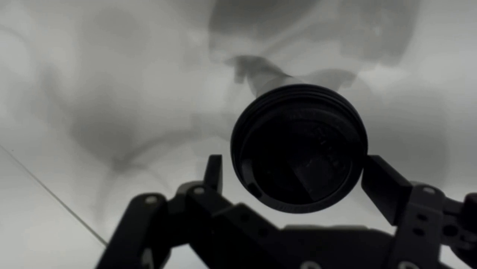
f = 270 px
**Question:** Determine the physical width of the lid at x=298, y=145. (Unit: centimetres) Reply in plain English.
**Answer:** Looks like 7.8 cm.

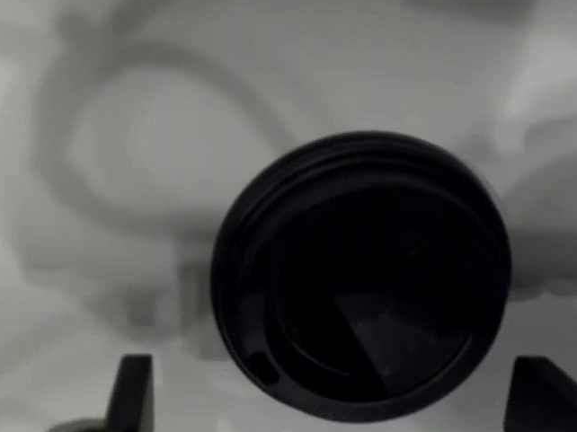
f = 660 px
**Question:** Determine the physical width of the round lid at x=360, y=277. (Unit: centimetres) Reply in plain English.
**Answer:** Looks like 6.9 cm.

